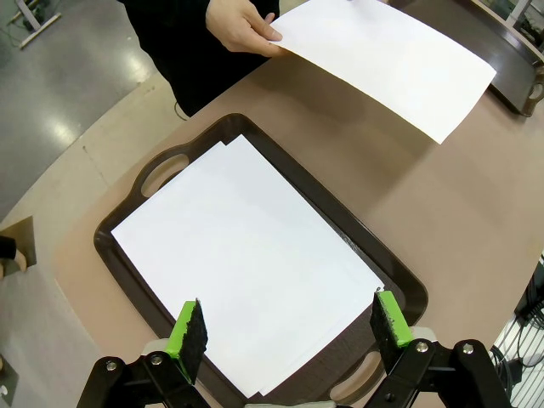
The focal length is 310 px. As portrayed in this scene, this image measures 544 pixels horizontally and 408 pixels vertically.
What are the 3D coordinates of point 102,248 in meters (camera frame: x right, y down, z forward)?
(-0.247, 0.045, 0.387)

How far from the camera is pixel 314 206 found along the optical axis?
1.368ft

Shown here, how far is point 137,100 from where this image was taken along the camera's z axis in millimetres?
1556

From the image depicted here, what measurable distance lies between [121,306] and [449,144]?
57.2 centimetres

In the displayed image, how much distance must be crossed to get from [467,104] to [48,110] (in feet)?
7.28

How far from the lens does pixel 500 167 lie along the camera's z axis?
1.463ft

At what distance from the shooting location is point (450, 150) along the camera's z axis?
45.0cm

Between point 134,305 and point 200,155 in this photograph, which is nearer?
point 134,305

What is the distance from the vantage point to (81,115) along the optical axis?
152.7 cm

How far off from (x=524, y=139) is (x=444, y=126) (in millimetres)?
384

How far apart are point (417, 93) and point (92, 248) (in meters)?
0.48

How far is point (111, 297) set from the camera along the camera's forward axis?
15.14 inches

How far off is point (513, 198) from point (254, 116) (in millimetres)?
476

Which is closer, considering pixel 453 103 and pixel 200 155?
pixel 453 103

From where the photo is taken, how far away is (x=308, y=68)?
1.608ft

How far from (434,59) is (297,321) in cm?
37.7

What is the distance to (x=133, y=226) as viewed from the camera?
410 millimetres

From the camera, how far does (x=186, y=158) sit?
1.427 feet

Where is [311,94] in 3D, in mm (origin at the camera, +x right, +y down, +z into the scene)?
(58, -201, 473)

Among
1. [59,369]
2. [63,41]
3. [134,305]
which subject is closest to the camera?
[134,305]

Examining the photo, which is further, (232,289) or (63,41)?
(63,41)

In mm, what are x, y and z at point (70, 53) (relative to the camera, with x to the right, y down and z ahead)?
(-1528, -1211, 1674)

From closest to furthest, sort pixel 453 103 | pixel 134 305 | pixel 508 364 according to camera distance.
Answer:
pixel 453 103, pixel 134 305, pixel 508 364
